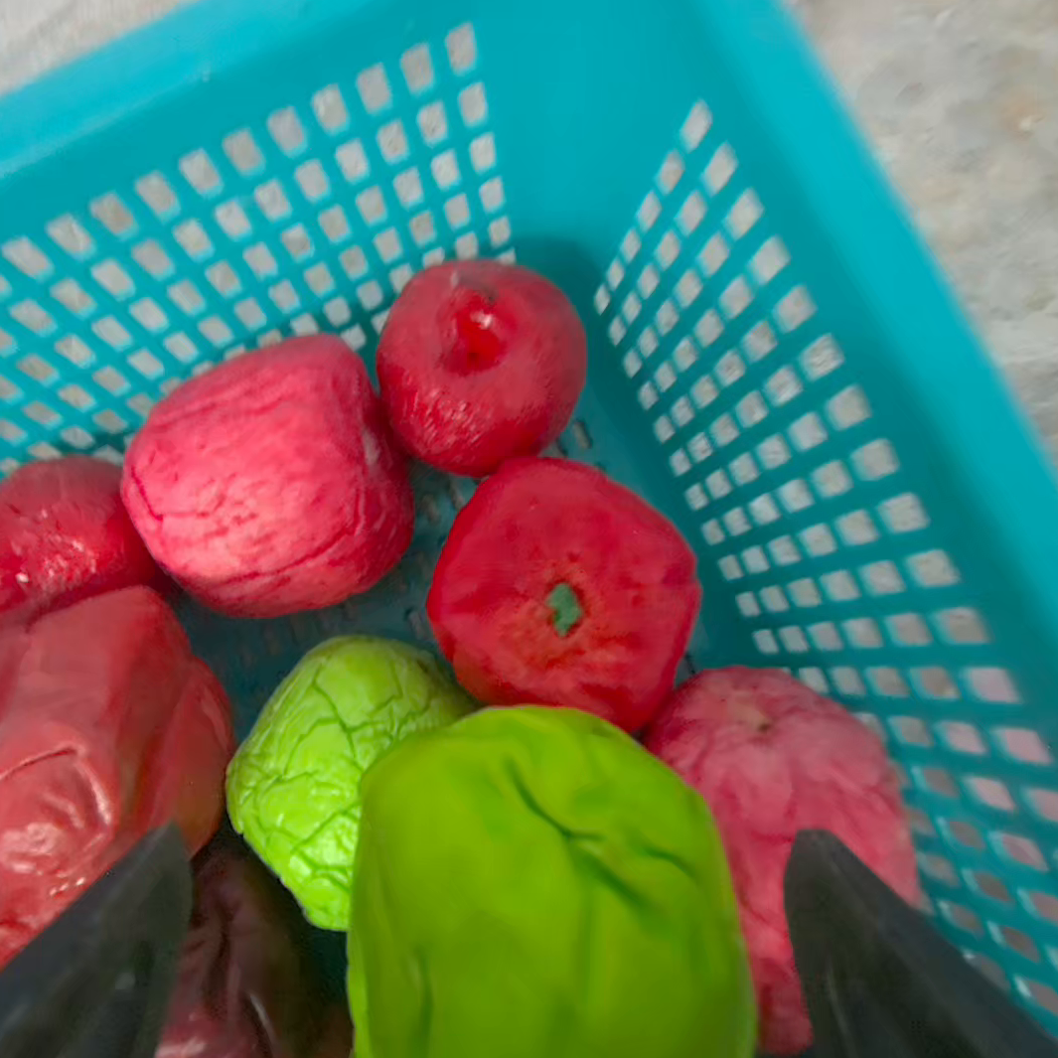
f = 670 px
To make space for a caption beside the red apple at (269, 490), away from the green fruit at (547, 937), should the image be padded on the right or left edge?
Left
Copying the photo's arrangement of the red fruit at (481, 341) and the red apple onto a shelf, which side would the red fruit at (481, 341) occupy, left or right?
Right
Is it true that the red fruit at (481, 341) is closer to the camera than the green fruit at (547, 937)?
No
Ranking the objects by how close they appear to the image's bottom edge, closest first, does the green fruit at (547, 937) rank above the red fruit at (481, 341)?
Yes
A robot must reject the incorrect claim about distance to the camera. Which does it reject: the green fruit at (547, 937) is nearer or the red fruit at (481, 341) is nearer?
The red fruit is nearer
